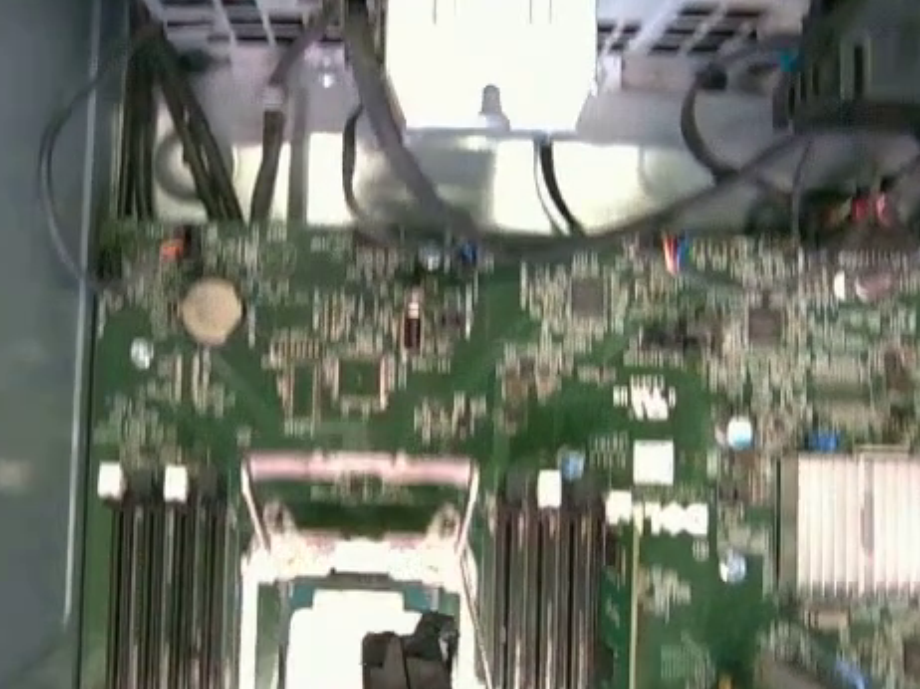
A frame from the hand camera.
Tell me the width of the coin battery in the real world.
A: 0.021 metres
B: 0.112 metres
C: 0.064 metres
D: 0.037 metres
A
